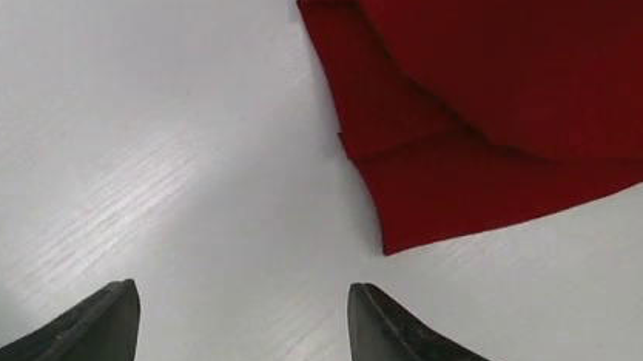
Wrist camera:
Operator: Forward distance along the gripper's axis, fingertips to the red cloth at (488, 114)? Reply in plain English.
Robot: Counting only the direction the gripper points, the red cloth at (488, 114) is ahead of the jaw tips by 14.3 cm.
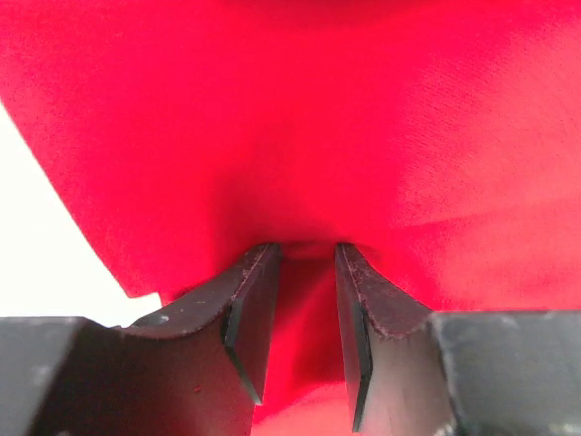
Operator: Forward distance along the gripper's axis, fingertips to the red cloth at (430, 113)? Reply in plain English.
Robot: Counting only the direction the gripper points, the red cloth at (430, 113) is ahead of the jaw tips by 1.7 cm.
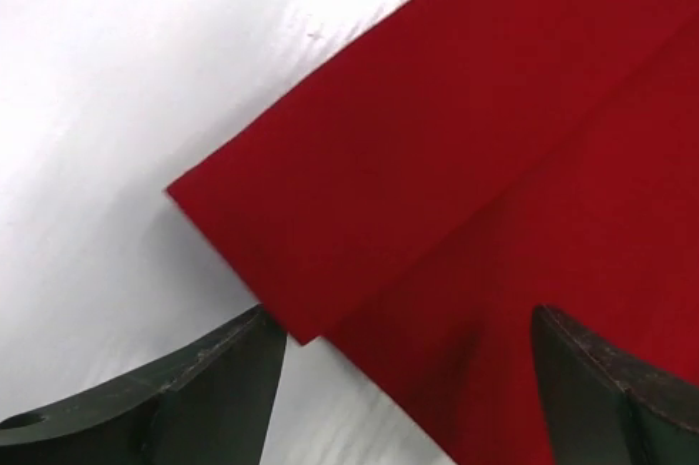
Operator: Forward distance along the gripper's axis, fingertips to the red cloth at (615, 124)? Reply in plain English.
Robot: Counting only the direction the gripper points, the red cloth at (615, 124) is ahead of the jaw tips by 6.0 cm.
